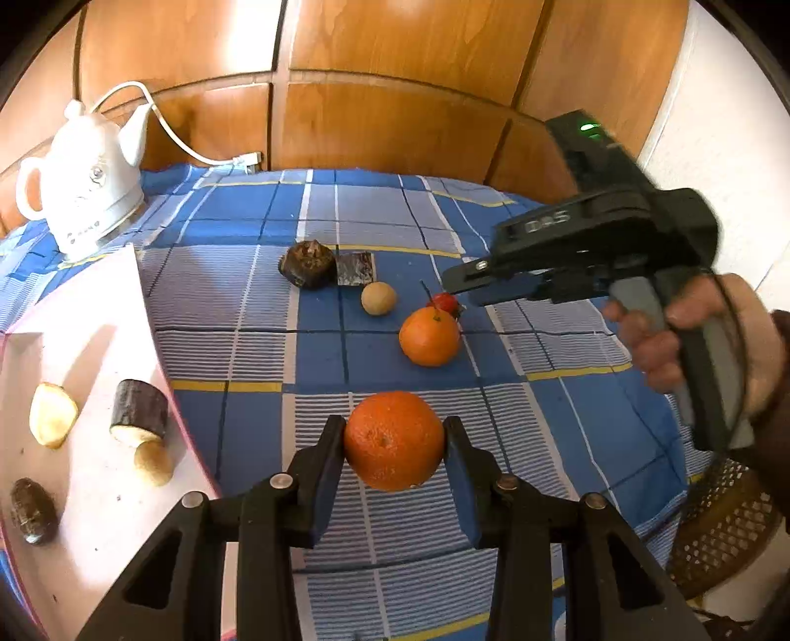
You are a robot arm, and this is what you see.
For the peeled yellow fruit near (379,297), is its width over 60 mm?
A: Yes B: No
B: No

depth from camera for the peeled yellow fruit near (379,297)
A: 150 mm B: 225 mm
B: 225 mm

